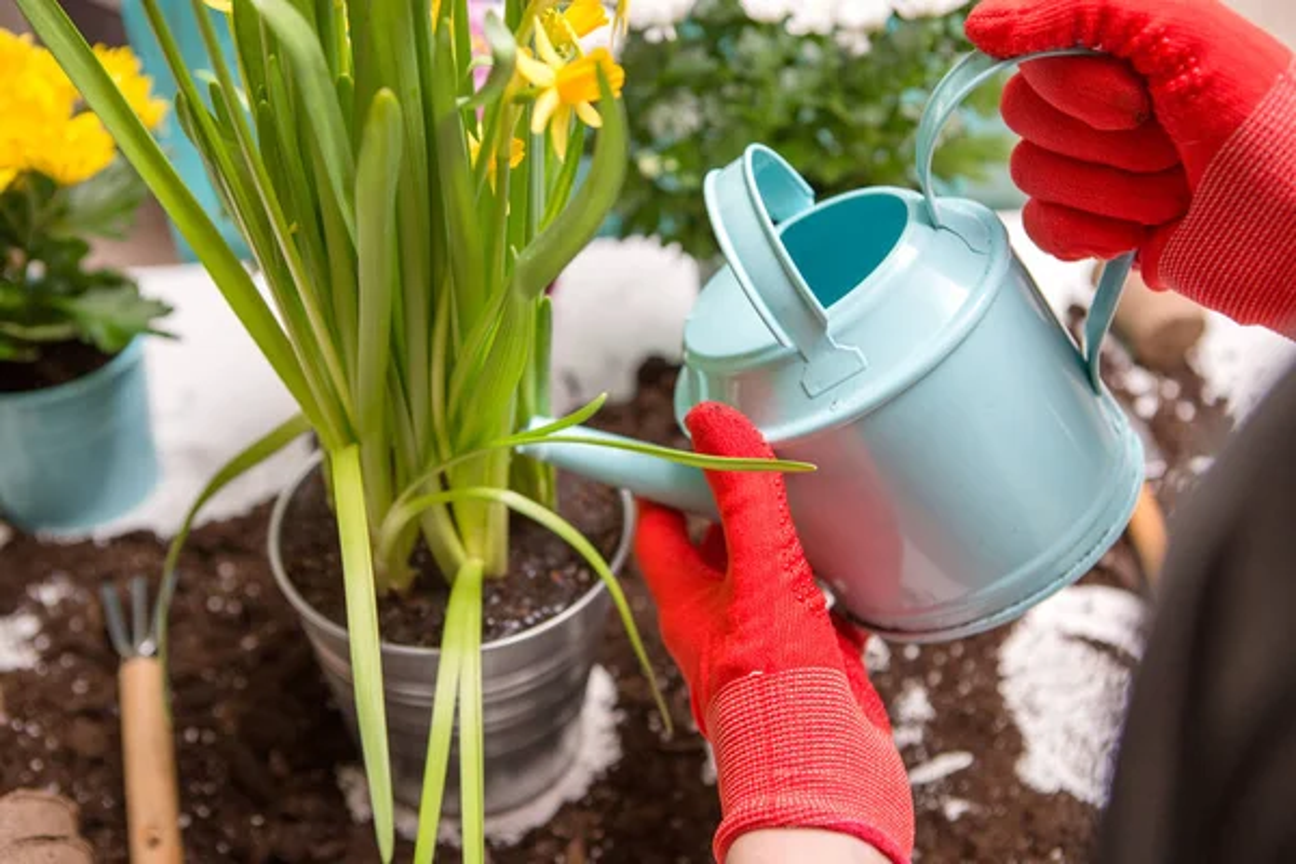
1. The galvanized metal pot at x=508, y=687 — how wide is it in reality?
About 0.123 meters
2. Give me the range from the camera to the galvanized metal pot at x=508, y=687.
About 0.696 meters
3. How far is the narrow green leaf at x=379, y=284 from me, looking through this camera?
About 0.596 meters
